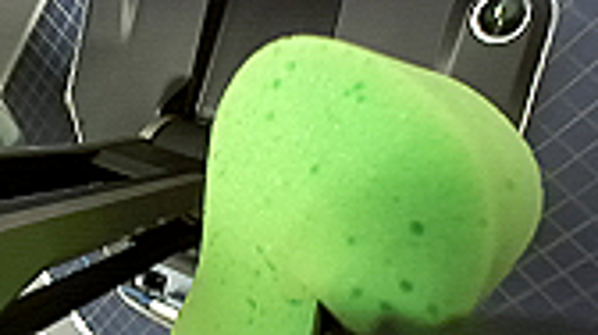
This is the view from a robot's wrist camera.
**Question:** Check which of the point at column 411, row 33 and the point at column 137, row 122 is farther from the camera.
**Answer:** point at column 137, row 122

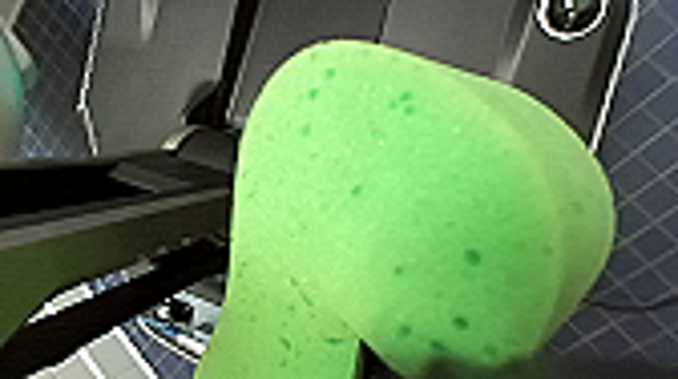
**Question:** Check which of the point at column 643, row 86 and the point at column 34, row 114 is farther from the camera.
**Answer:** point at column 34, row 114

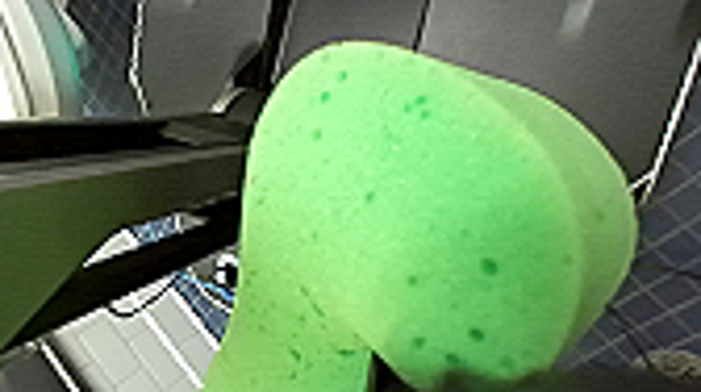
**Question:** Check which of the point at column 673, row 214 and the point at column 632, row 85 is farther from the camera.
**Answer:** point at column 673, row 214

